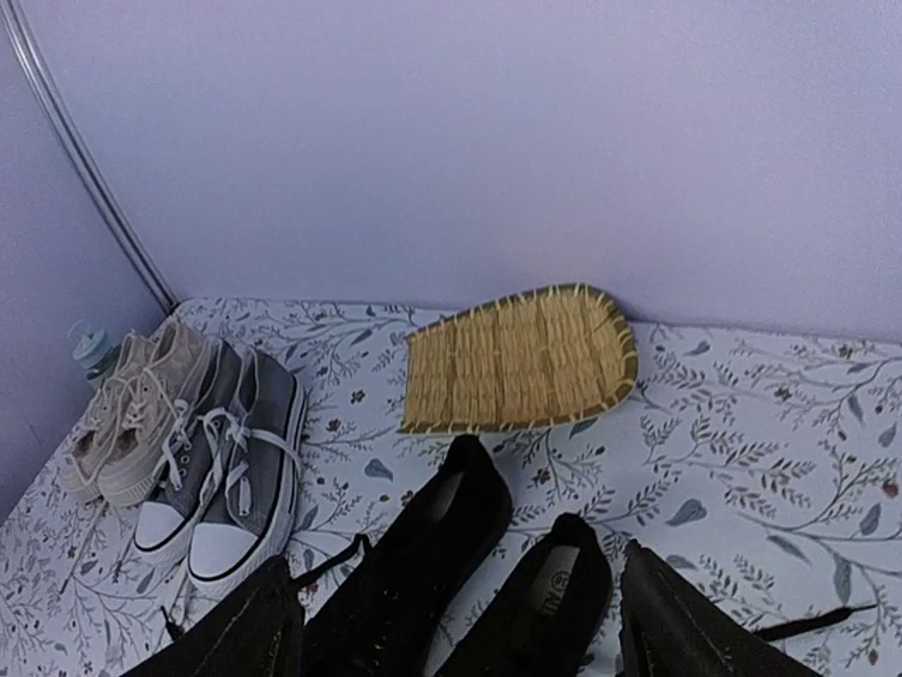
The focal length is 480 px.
- Relative to the shoe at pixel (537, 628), is a rightward gripper move in the camera view a move away from or toward it?
- toward
- Which direction, right or left, do you sweep the shoe to get it closer to the gripper, as the camera sees it?
- left
